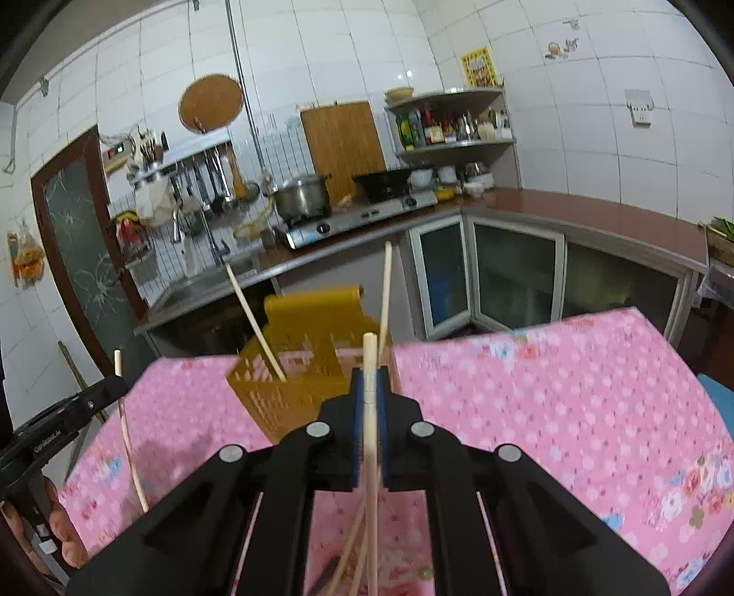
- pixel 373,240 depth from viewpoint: 3.9 ft
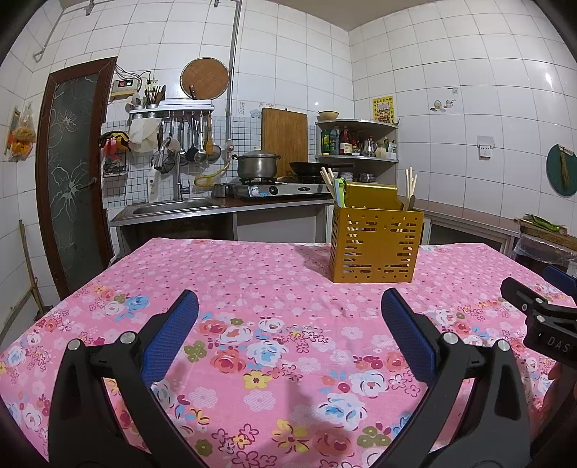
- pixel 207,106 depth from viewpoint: 4.3 ft
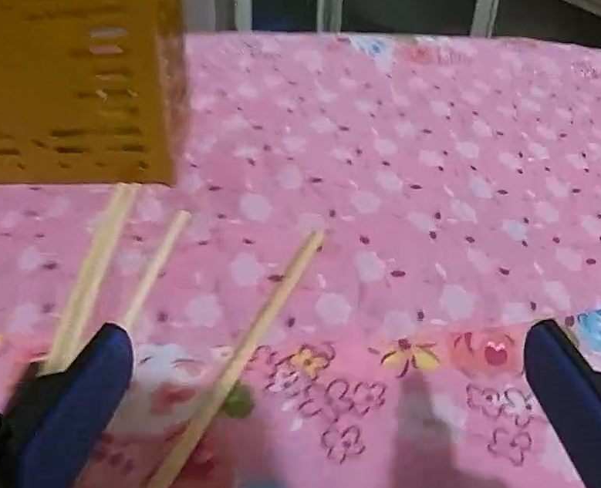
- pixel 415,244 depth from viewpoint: 0.7 ft
